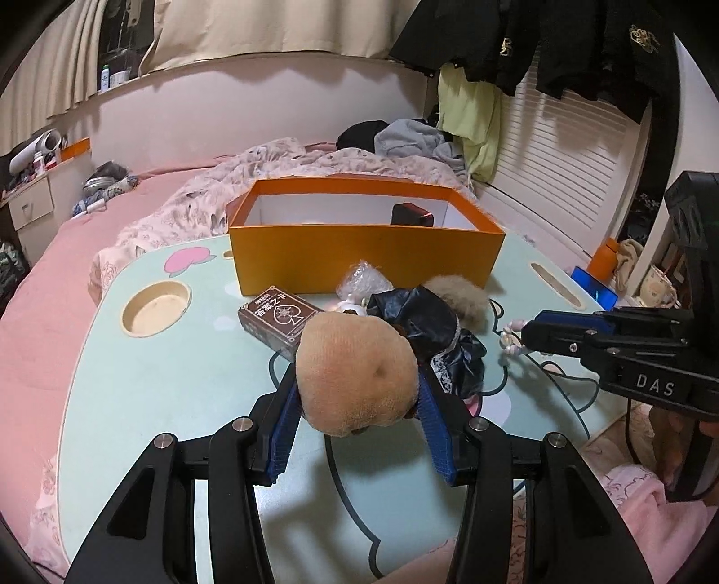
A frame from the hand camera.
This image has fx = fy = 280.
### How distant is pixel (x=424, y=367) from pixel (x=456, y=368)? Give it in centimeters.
5.7 centimeters

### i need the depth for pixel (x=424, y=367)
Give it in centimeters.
11.2 centimeters

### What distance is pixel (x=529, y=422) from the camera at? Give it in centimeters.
15.3 centimeters

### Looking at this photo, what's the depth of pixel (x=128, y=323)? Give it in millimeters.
195 millimeters

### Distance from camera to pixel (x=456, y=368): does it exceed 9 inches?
no

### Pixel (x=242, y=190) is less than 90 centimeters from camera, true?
yes

